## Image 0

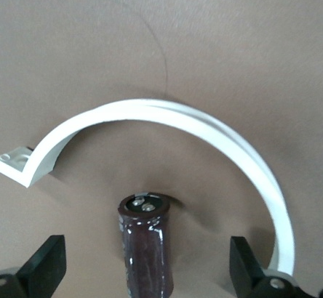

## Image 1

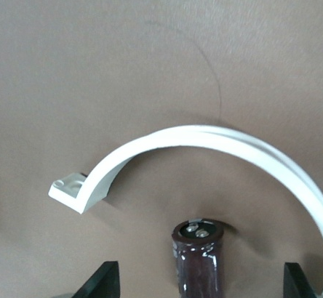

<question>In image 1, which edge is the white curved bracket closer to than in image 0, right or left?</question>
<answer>right</answer>
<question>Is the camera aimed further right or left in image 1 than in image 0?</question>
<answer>left</answer>
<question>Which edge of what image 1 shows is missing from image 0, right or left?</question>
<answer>left</answer>
